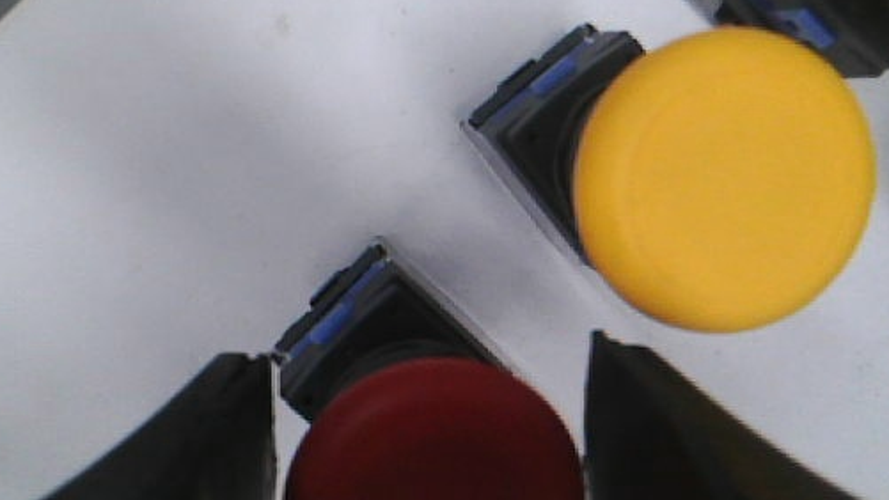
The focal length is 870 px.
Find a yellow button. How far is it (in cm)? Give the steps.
Location: (723, 183)
Opposite edges: (723, 29), (723, 330)
Size in pixels = 330 - 29 = 301 px
Actual size ≈ 3.8 cm
Depth = focal length * actual size / size in pixels = 870 * 3.8 / 301 = 11.0 cm
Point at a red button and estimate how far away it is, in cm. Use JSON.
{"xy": [435, 488], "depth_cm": 10.9}
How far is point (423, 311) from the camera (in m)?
0.149
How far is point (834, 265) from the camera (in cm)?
11.1
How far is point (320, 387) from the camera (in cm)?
14.8
